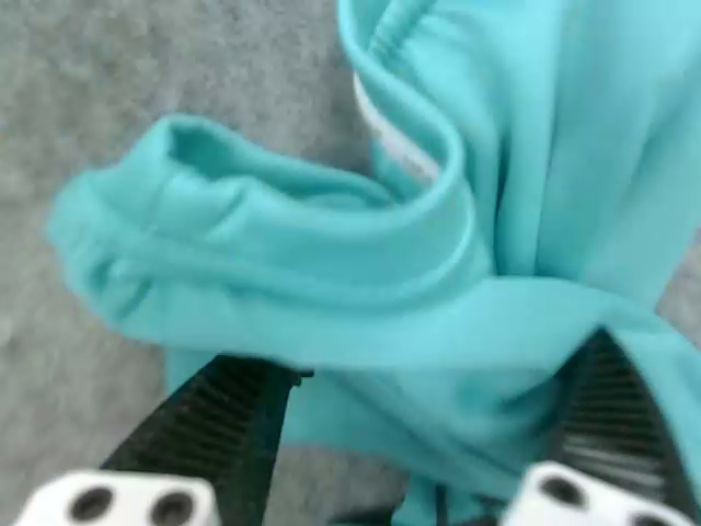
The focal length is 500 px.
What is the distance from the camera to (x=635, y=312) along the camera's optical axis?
0.112 metres

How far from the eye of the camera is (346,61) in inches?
4.58

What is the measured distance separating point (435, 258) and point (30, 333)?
0.113 meters

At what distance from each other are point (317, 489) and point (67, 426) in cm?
7.8

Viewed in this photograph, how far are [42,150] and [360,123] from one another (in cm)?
7.8

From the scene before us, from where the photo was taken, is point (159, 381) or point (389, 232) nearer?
point (389, 232)

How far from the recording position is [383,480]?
0.515ft

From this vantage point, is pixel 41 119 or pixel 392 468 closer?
pixel 41 119

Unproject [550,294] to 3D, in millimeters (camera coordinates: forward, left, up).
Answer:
(110, -45, -8)

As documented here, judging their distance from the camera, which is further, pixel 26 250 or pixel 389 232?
pixel 26 250

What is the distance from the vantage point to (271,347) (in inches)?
4.10

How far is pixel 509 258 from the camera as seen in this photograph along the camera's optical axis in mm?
116

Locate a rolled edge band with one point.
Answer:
(455, 191)

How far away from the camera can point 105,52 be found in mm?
114

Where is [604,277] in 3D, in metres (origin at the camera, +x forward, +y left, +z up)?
(0.118, -0.061, -0.005)

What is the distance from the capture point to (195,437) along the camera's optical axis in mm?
87

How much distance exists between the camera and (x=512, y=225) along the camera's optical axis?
0.114 metres
